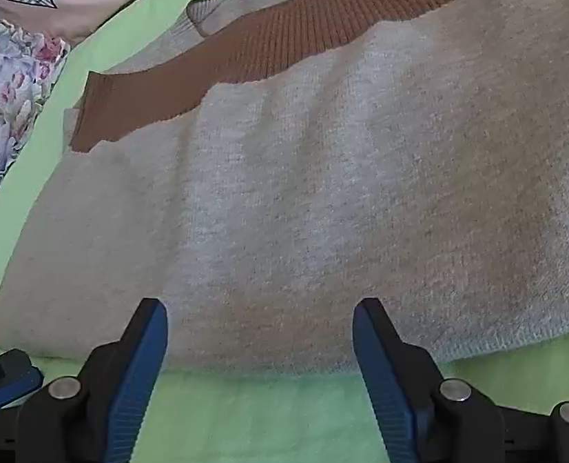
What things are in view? A grey-beige garment with a brown band, a green surface, a floral cloth and black gripper fingers are in view.
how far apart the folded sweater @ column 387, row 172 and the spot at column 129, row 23 0.470 meters
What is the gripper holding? Nothing; it looks empty.
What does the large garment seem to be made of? It seems to be made of a soft knitted fabric.
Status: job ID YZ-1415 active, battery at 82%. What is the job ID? YZ-1415
